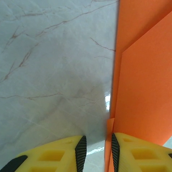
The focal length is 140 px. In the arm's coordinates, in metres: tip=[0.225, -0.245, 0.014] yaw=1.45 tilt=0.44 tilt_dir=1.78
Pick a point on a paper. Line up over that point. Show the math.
Paper: pixel (155, 78)
Going straight down, the gripper lands at: (96, 138)
Error right in the picture ≈ 0.043 m
Error up in the picture ≈ 0.037 m
Picture right, in the arm's axes = (cos(yaw), sin(yaw)) = (cos(1.45), sin(1.45)) = (0.121, 0.993)
Picture up, in the arm's axes = (-sin(yaw), cos(yaw)) = (-0.993, 0.121)
Move = error right × picture right + error up × picture up = 0.043 × (0.121, 0.993) + 0.037 × (-0.993, 0.121) = (-0.032, 0.047) m
New position = tip + move = (0.225, -0.245) + (-0.032, 0.047) = (0.193, -0.198) m
Length of the move = √((-0.032)² + 0.047²) = 0.057 m
Lined up already (within 0.02 m)? 0.057 ≥ 0.02, so no
